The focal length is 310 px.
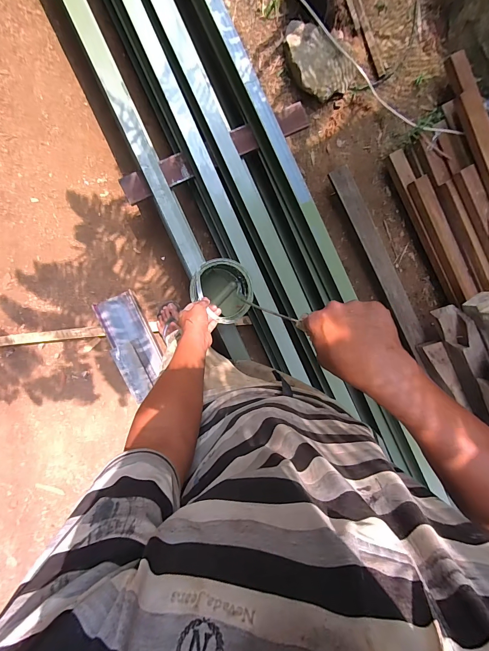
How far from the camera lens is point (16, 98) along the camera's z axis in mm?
1224

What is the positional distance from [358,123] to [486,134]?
1.672 ft

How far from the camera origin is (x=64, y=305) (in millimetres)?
1260

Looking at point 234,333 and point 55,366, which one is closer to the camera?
point 234,333

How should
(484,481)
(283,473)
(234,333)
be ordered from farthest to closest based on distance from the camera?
(234,333) → (484,481) → (283,473)

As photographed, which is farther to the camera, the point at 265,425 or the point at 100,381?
the point at 100,381

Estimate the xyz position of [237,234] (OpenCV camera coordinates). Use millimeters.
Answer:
(-22, -296, 995)

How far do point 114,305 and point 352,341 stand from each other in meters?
1.058

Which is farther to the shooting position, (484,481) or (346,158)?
(346,158)

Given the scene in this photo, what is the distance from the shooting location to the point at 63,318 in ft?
4.126

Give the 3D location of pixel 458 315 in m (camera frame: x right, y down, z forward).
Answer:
(0.869, -0.041, 1.248)

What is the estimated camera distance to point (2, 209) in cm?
121.4

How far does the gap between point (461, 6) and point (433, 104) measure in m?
0.380

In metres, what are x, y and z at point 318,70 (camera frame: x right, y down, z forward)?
(0.309, -1.072, 1.294)

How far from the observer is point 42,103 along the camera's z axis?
4.068 feet

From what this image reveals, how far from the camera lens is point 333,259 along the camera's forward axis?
1055 mm

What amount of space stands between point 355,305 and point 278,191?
0.878 metres

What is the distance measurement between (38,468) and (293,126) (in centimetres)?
166.9

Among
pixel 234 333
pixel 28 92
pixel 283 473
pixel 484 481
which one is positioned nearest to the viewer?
pixel 283 473

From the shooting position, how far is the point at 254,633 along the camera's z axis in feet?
0.499

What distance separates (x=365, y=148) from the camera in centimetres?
143.6

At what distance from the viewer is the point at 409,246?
1476 mm

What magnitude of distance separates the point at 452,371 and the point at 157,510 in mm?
1430
